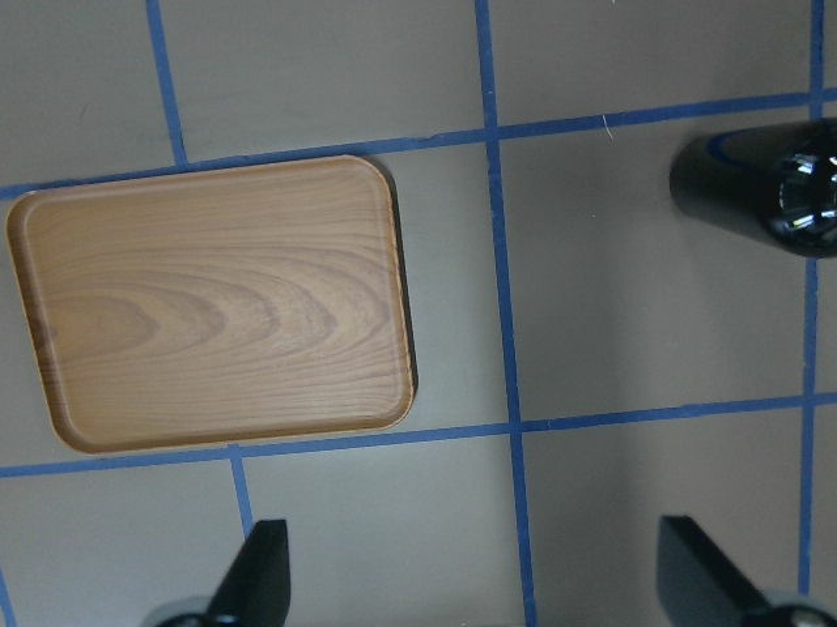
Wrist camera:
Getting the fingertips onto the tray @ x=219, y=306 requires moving 178 millimetres left, 30 millimetres up and 338 millimetres forward.
